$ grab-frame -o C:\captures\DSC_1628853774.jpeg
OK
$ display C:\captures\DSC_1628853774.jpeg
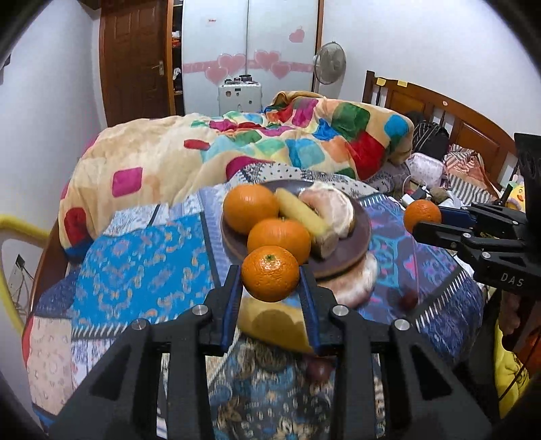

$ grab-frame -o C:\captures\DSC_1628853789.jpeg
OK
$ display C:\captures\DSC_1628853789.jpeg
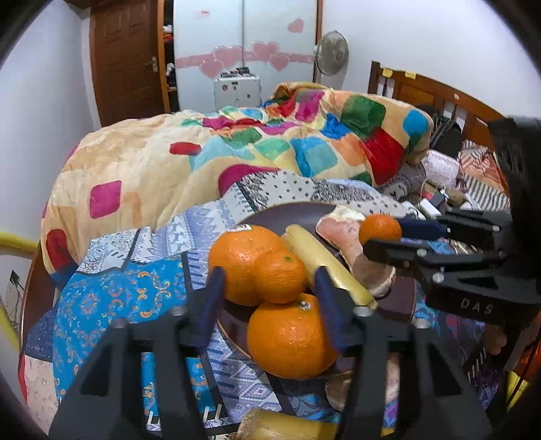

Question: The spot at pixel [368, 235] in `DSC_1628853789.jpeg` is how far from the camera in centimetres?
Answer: 14.7 centimeters or so.

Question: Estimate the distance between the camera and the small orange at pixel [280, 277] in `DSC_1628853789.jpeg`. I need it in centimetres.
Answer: I'd estimate 11.1 centimeters.

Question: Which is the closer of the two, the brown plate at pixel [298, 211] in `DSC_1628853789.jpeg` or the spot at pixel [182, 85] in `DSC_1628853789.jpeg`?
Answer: That would be the brown plate at pixel [298, 211] in `DSC_1628853789.jpeg`.

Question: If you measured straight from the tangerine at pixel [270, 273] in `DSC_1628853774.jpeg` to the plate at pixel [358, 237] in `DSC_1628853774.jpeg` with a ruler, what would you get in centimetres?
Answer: About 17.7 centimeters, straight-line.

